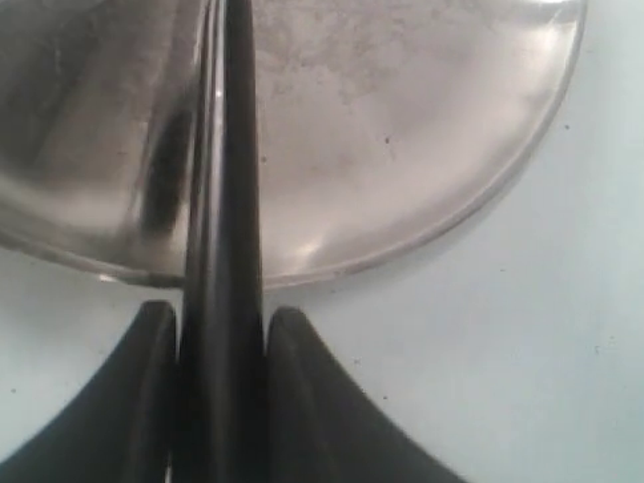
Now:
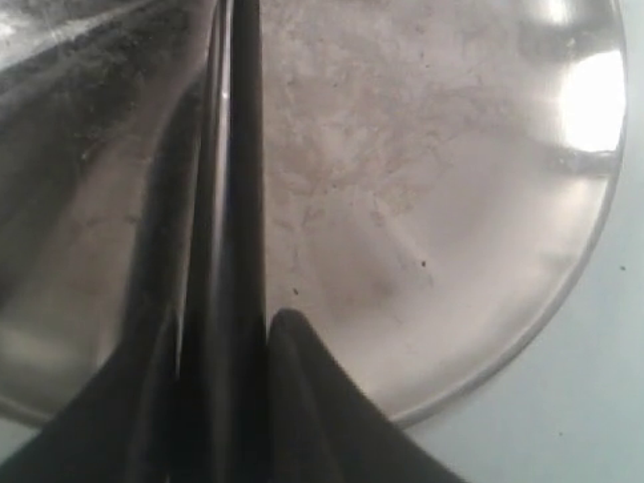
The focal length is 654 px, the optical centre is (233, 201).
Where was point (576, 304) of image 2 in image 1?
[533, 185]
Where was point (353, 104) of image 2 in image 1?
out of view
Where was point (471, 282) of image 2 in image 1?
[431, 158]
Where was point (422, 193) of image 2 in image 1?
[387, 76]
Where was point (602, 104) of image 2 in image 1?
[565, 0]
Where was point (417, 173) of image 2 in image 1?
[383, 57]
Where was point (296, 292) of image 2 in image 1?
[264, 159]
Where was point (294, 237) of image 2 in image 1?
[263, 109]
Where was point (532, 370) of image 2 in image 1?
[487, 241]
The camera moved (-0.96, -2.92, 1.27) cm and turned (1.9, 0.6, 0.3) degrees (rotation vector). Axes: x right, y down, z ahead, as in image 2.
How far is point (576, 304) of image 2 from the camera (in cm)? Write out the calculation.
Same point in image 1: (533, 185)
Lens distortion: small
With the camera's turn undone = (533, 185) rotated by (-1.9, -0.6, -0.3) degrees = (525, 205)
Disparity in y = 205 − 304 = -99 px
Pixels from centre = 205 − 201 = 4 px
Depth = (focal length × move down − pixels from centre × move ahead) ÷ disparity = (654 × (-2.92) − 4 × 1.27) ÷ (-99) = (-1909.68 − 5.08) ÷ (-99) = -1914.76 ÷ (-99) = 19.3 cm
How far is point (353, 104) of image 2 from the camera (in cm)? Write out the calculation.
Same point in image 1: out of view, so can't triangulate
Depth by eye ≈ 18.8 cm
